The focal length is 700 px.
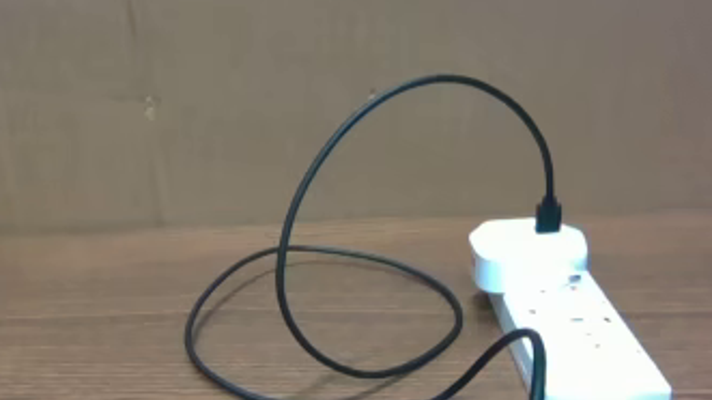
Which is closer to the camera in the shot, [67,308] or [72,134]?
[67,308]

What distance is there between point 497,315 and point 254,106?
27.0 cm

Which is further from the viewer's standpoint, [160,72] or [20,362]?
[160,72]

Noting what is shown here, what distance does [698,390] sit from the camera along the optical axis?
0.409 meters

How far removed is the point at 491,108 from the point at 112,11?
1.070ft

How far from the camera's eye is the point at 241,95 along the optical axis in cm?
60.0

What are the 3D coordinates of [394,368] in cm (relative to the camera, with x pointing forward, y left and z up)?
(42.3, -2.2, -10.2)

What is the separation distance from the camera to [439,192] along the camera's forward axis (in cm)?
64.1

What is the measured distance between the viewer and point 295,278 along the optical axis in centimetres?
54.5

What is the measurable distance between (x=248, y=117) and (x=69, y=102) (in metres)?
0.160

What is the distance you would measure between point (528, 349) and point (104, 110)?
40.3 cm

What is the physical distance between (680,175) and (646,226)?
6.7 centimetres

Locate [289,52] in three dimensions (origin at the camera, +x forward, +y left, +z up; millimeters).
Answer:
(589, 57, 122)

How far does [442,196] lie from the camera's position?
643mm

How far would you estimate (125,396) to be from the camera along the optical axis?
0.403 m

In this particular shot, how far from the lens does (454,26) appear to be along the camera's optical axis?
0.588 m

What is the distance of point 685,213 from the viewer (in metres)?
0.637

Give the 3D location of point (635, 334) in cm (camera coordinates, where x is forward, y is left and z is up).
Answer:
(46.3, -17.1, -8.5)

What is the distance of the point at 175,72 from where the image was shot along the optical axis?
589 millimetres

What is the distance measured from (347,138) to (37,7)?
0.285 metres

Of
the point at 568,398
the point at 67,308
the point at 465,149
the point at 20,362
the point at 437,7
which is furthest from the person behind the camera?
the point at 465,149

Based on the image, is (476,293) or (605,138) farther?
(605,138)

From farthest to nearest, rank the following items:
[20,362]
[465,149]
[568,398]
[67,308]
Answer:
1. [465,149]
2. [67,308]
3. [20,362]
4. [568,398]
